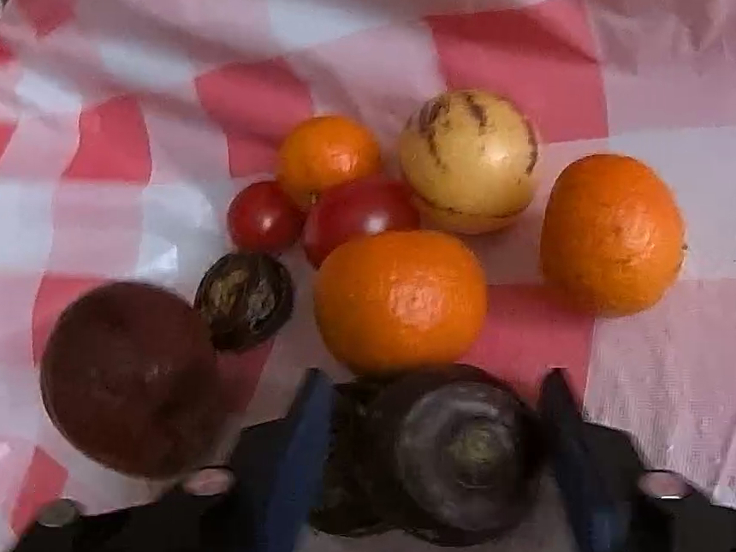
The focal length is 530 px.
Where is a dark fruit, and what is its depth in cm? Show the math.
Pixel: (244, 297)
Opposite edges: (227, 255), (264, 341)
Apparent size = sqrt((264 - 227)^2 + (341 - 255)^2) = 94 px
Real size: about 3.4 cm
Depth = focal length * real size / apparent size = 530 * 3.4 / 94 = 19.2 cm
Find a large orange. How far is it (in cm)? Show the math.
Pixel: (406, 297)
Opposite edges: (315, 313), (485, 287)
Apparent size = sqrt((485 - 315)^2 + (313 - 287)^2) = 172 px
Real size: about 4.3 cm
Depth = focal length * real size / apparent size = 530 * 4.3 / 172 = 13.2 cm
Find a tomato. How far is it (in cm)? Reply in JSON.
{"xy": [263, 220], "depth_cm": 19.6}
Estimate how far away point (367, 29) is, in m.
0.17
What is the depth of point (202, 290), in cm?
18.5
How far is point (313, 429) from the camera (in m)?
0.10
